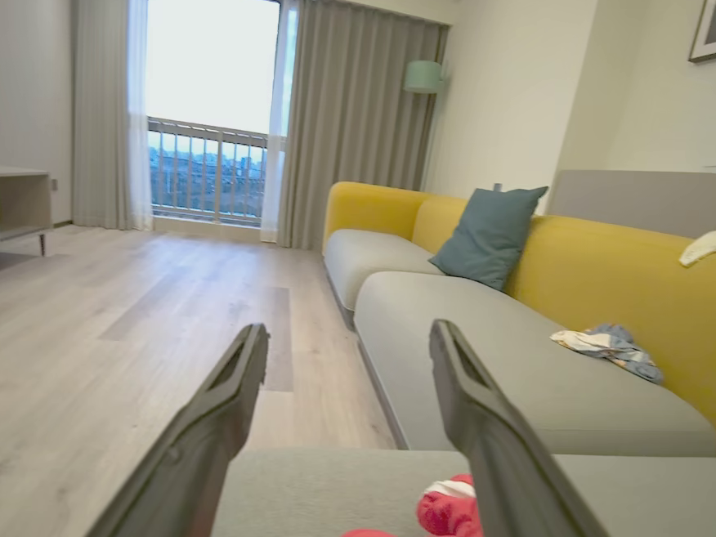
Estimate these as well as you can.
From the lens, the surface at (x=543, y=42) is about 2093 millimetres away.
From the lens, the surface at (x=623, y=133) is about 1858 millimetres away.
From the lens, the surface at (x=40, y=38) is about 2513 millimetres away.
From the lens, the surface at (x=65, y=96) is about 2896 millimetres away.
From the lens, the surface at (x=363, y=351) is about 1501 millimetres away.
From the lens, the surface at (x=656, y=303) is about 972 millimetres away.
